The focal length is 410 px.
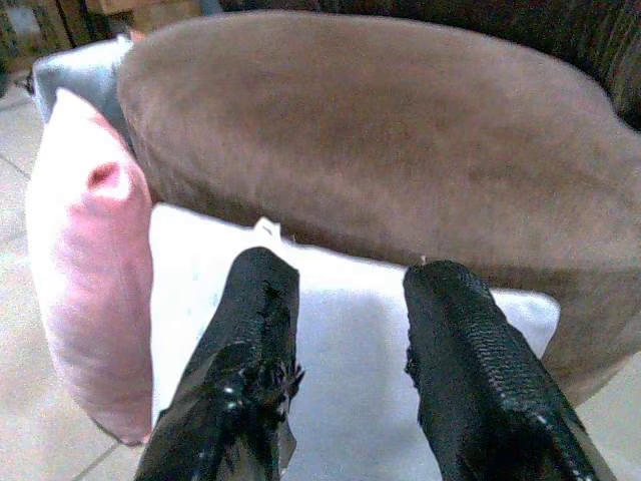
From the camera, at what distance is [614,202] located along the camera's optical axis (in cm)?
27.4

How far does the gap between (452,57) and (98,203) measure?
369 millimetres

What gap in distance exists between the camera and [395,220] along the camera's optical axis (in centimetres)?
27.4

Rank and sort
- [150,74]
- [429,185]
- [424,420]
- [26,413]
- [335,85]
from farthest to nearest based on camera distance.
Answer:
[26,413], [150,74], [335,85], [429,185], [424,420]

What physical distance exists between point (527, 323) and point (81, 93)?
0.617 metres

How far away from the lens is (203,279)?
27.6 centimetres

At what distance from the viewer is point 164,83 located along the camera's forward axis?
0.419m

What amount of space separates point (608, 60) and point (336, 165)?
0.347m

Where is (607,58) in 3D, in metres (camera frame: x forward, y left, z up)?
(0.431, -0.304, 0.190)

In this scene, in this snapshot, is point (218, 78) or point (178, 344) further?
point (218, 78)

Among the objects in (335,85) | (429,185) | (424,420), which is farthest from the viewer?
(335,85)

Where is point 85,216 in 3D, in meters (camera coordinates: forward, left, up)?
(0.341, 0.199, 0.017)

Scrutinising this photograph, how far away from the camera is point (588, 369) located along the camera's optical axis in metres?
0.367

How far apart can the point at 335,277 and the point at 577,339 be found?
8.49 inches

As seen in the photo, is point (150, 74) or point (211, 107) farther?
point (150, 74)

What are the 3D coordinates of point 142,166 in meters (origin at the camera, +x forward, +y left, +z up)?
(0.407, 0.180, 0.071)

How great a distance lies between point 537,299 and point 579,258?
4.3cm

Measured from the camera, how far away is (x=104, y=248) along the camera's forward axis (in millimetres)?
358

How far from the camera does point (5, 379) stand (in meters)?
0.610

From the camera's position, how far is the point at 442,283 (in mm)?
81

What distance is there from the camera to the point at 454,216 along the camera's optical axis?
0.876 feet

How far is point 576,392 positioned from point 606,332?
4.97 inches

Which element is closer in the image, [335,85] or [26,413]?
[335,85]
